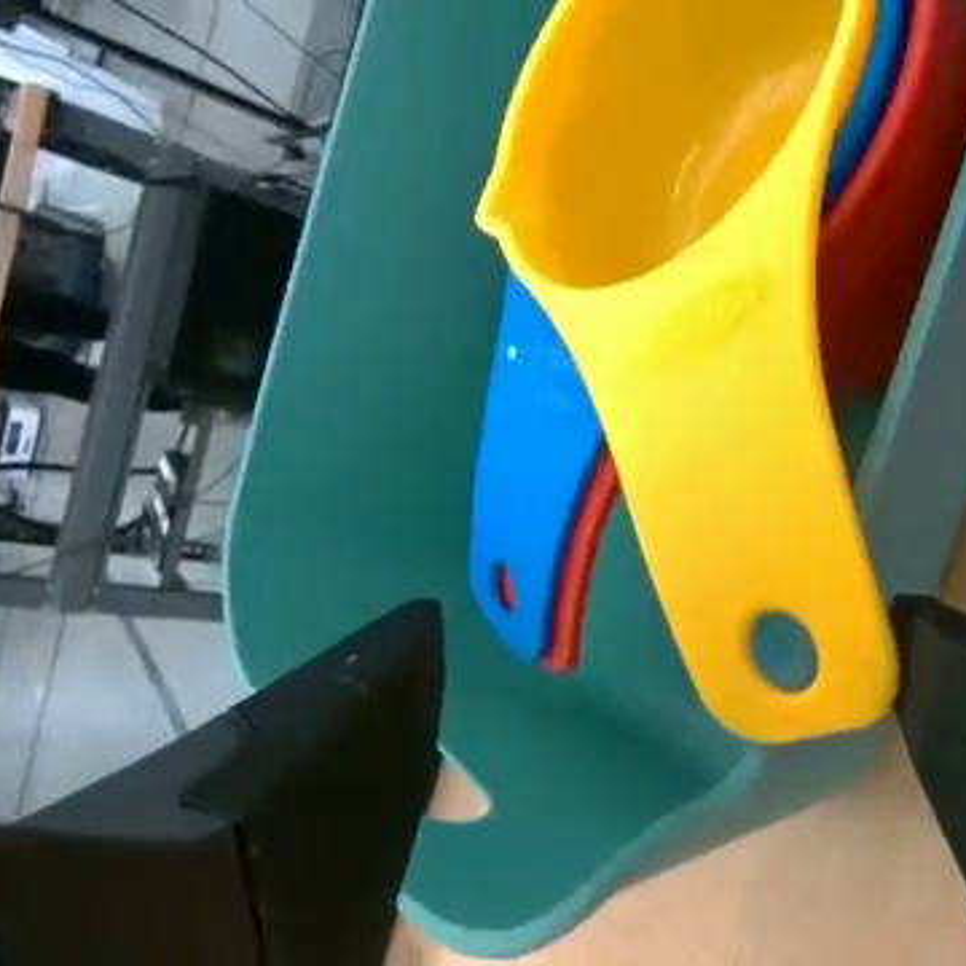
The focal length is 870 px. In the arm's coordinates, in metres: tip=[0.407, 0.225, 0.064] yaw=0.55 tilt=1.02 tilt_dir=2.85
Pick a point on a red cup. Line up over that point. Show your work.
Red cup: at (948, 108)
Where the gripper would land: (729, 651)
Gap right in the picture: about 0.035 m
Gap up in the picture: about 0.074 m
Picture right, in the arm's axes = (cos(yaw), sin(yaw)) = (cos(0.55), sin(0.55)) = (0.853, 0.523)
Picture up, in the arm's axes = (-sin(yaw), cos(yaw)) = (-0.523, 0.853)
Move = gap right * picture right + gap up * picture up = 0.035 * (0.853, 0.523) + 0.074 * (-0.523, 0.853) = (-0.009, 0.081) m
Goal = tip + move = (0.407, 0.225) + (-0.009, 0.081) = (0.398, 0.306) m
Length of the move = sqrt((-0.009)^2 + 0.081^2) = 0.081 m
Lined up before moving (within 0.02 m)? 0.081 >= 0.02, so no
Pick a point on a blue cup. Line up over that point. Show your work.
Blue cup: at (535, 511)
Where the gripper would land: (729, 651)
Gap right in the picture: about -0.047 m
Gap up in the picture: about 0.031 m
Picture right, in the arm's axes = (cos(yaw), sin(yaw)) = (cos(0.55), sin(0.55)) = (0.853, 0.523)
Picture up, in the arm's axes = (-sin(yaw), cos(yaw)) = (-0.523, 0.853)
Move = gap right * picture right + gap up * picture up = -0.047 * (0.853, 0.523) + 0.031 * (-0.523, 0.853) = (-0.056, 0.002) m
Goal = tip + move = (0.407, 0.225) + (-0.056, 0.002) = (0.351, 0.227) m
Length of the move = sqrt((-0.056)^2 + 0.002^2) = 0.056 m
Lined up before moving (within 0.02 m)? 0.056 >= 0.02, so no
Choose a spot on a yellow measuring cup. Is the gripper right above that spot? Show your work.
Yellow measuring cup: at (680, 159)
Where the gripper would land: (729, 651)
Gap right in the picture: about -0.013 m
Gap up in the picture: about 0.092 m
Picture right, in the arm's axes = (cos(yaw), sin(yaw)) = (cos(0.55), sin(0.55)) = (0.853, 0.523)
Picture up, in the arm's axes = (-sin(yaw), cos(yaw)) = (-0.523, 0.853)
Move = gap right * picture right + gap up * picture up = -0.013 * (0.853, 0.523) + 0.092 * (-0.523, 0.853) = (-0.059, 0.072) m
Goal = tip + move = (0.407, 0.225) + (-0.059, 0.072) = (0.348, 0.297) m
Length of the move = sqrt((-0.059)^2 + 0.072^2) = 0.093 m
Lined up (within 0.02 m)? 0.093 >= 0.02, so no
